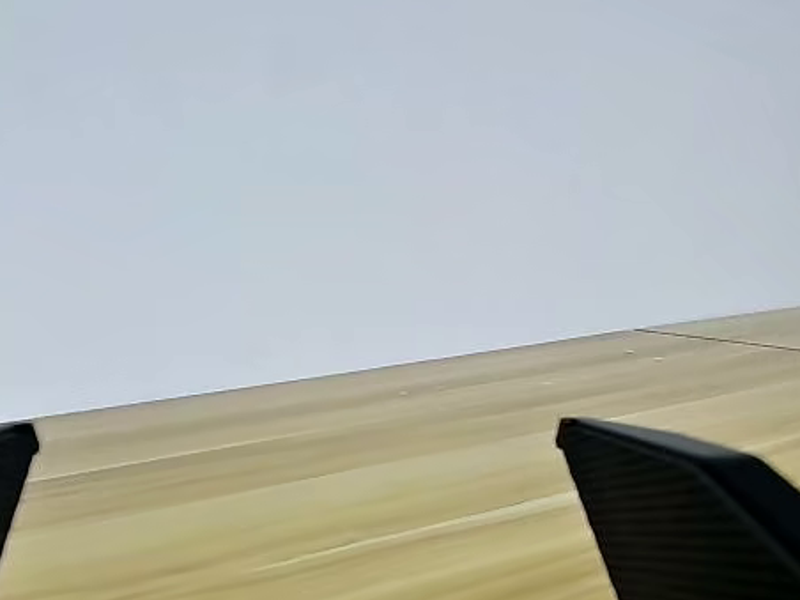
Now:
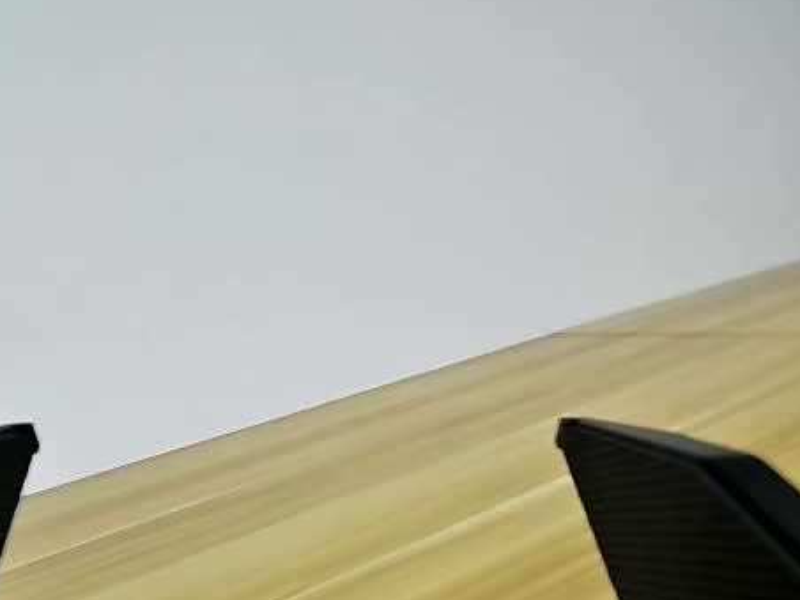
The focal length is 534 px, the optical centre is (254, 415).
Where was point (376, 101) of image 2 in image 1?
[500, 47]
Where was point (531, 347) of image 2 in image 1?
[617, 340]
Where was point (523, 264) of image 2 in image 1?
[625, 249]
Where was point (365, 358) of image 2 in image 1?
[438, 325]
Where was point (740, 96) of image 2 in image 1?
out of view
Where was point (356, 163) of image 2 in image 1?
[467, 113]
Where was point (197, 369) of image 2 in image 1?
[266, 310]
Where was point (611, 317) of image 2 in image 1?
[708, 320]
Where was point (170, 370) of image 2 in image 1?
[239, 308]
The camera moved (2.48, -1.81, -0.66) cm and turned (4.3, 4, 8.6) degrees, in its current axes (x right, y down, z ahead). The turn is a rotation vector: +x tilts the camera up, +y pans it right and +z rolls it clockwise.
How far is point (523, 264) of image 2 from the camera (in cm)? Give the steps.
Same point in image 1: (625, 249)
Lens distortion: small
Corrected for the turn = (625, 249) rotated by (-4.3, -4, -8.6) degrees = (541, 251)
Disparity in x = 541 - 523 = 18 px
Pixels from centre = 541 - 254 = 287 px
Depth = (focal length · move right - pixels from centre · move ahead) / disparity = (534 · 2.48 - 287 · (-0.66)) / 18 = (1324.32 - (-189.42)) / 18 = 1513.74 / 18 = 84.1 cm
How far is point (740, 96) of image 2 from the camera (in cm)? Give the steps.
Same point in image 1: out of view, so can't triangulate
Estimated depth ≈ 91.3 cm
